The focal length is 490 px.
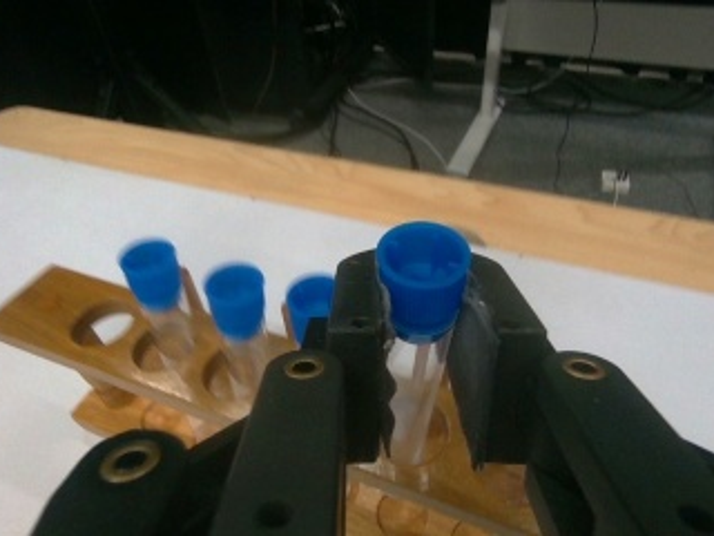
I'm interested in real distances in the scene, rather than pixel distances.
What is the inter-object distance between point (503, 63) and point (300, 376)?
2156 millimetres

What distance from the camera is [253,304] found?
134 mm

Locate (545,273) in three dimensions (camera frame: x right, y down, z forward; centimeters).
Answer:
(11.7, 0.3, 29.8)

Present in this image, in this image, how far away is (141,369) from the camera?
165 millimetres

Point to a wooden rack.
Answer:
(97, 336)

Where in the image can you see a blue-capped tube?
(422, 286)

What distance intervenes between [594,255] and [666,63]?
1.35 metres

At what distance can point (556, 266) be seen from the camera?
0.30 metres

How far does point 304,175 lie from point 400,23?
1.45 meters

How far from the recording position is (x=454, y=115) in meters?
1.73

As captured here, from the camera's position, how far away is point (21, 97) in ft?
4.09

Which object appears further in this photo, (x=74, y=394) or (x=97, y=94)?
(x=97, y=94)

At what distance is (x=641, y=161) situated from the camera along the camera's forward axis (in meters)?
1.44

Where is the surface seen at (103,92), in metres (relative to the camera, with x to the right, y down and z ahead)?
(-0.740, -0.512, 1.422)

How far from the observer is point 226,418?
0.15 meters

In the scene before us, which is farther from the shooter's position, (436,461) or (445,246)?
(436,461)

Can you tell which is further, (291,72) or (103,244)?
(291,72)

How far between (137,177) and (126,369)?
287 millimetres

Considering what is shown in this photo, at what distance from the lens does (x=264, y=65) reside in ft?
4.73
